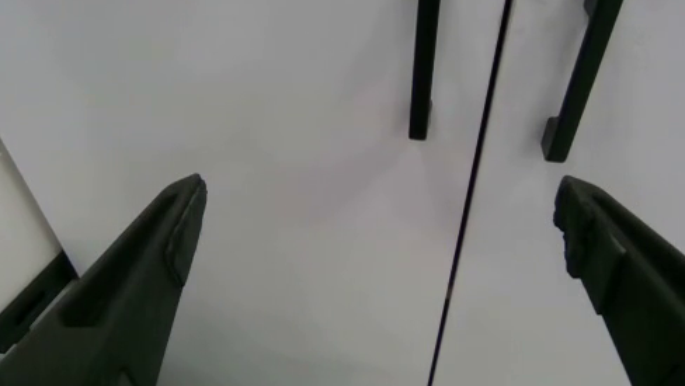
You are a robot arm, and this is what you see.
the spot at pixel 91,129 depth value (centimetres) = 34.4
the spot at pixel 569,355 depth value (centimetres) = 36.7
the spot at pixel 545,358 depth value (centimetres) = 37.7
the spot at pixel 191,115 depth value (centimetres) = 30.9
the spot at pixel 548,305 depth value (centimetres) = 33.6
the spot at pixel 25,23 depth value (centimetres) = 29.9
